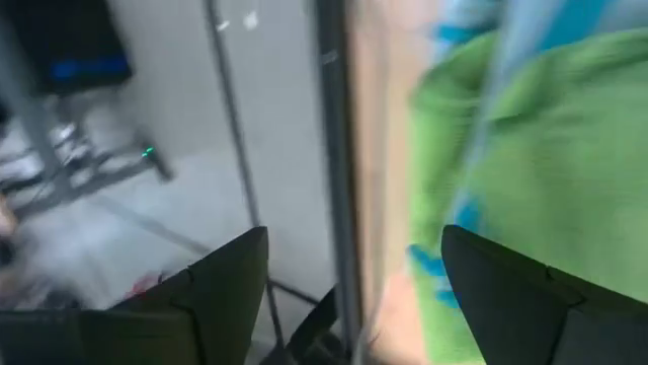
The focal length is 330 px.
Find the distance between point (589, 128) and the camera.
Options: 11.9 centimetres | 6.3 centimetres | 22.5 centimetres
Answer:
11.9 centimetres
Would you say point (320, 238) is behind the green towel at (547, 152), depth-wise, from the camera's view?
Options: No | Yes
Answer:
Yes
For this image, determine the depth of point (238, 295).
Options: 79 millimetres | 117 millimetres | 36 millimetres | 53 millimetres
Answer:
79 millimetres
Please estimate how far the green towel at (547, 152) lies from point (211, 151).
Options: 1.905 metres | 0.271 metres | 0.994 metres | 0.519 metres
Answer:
1.905 metres
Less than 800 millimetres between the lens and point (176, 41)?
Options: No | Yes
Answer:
No
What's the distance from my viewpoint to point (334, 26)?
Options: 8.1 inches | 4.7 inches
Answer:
8.1 inches
